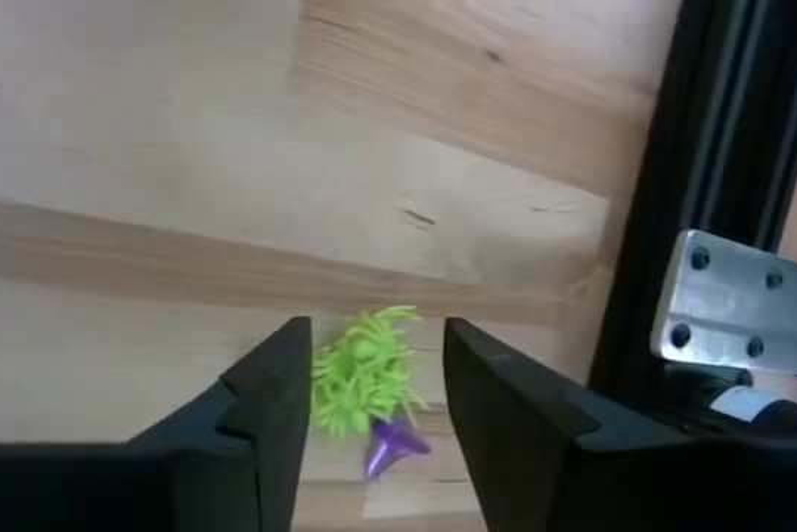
**Check whether the end effector's approach axis comes within 2cm of the yellow-green trinket near (368,367). Reply YES or NO.**
NO

**Work out how far the gripper fingertips are from the purple trinket near (393,442).**
7cm

**Robot self-check: advance 7cm in gripper direction; still short of the yellow-green trinket near (368,367)? Reply YES or NO.**
NO

